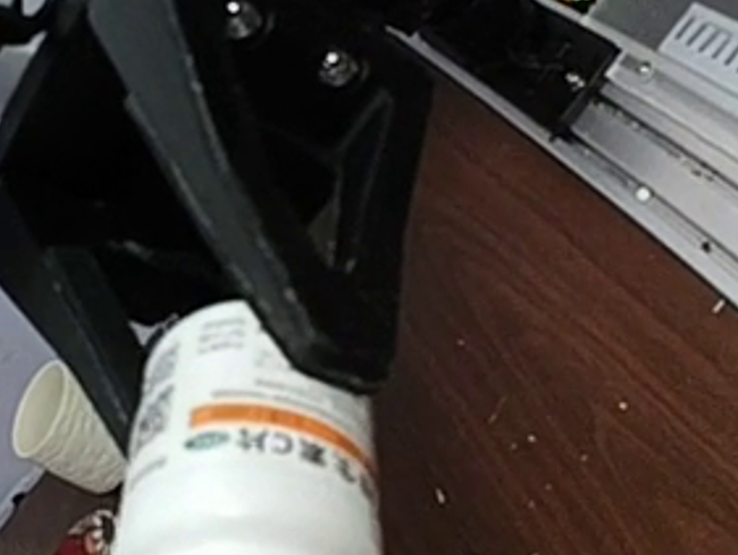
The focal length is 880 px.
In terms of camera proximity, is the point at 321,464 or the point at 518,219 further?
the point at 518,219

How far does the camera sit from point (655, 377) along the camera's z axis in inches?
16.82

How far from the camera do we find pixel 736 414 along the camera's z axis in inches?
15.24

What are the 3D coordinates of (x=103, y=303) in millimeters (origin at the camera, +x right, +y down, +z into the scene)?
(-46, 5, 150)

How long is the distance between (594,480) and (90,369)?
1.105 ft

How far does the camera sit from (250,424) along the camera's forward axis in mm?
102

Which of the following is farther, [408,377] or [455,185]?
[455,185]

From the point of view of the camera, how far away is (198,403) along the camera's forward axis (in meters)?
0.106

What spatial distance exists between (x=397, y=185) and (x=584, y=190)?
386mm

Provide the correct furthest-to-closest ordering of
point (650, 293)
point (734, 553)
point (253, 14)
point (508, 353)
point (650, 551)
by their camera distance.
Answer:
point (508, 353), point (650, 293), point (650, 551), point (734, 553), point (253, 14)

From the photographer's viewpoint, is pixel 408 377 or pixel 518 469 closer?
pixel 518 469

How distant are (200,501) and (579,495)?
0.367 meters

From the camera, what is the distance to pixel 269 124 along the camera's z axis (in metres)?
0.152

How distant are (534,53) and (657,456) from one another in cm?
28.3

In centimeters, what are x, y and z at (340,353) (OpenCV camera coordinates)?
(-0.4, 1.0, 11.2)

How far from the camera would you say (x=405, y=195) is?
5.80 inches

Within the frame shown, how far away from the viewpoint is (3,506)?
0.936 meters

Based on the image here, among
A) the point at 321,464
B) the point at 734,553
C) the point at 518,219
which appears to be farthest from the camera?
the point at 518,219

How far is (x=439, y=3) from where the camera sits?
0.522 meters

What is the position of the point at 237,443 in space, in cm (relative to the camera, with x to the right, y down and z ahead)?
(-1.5, 1.9, 10.0)

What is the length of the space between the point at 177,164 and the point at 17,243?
5.3 centimetres

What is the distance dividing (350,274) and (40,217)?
7.1 centimetres

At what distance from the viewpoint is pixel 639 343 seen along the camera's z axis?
442 millimetres
